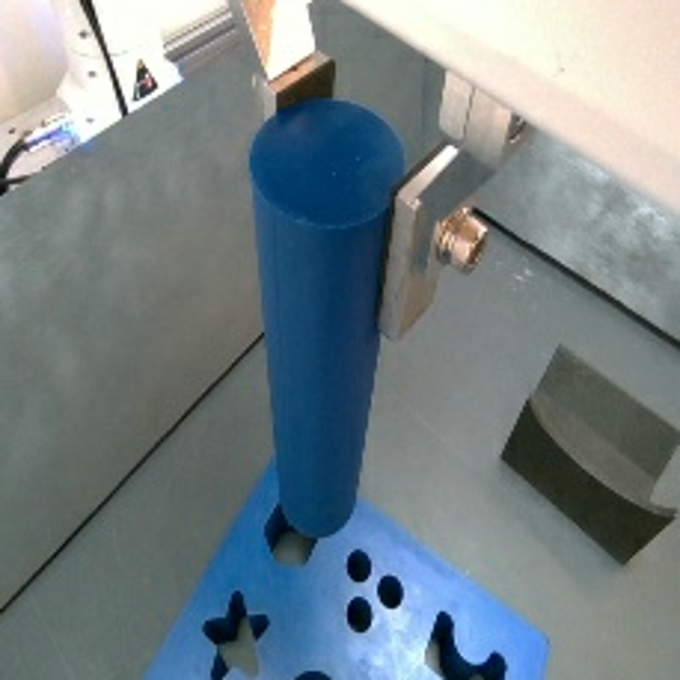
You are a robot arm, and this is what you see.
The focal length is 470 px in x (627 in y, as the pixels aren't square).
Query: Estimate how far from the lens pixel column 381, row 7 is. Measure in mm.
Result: 83 millimetres.
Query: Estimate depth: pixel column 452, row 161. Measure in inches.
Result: 4.6 inches.
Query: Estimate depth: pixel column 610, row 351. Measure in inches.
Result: 20.6 inches.
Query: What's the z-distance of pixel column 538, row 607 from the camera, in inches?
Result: 15.2 inches.
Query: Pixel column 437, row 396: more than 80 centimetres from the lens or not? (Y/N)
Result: N.
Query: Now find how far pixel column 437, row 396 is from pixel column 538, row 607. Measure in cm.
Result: 16.9 centimetres.
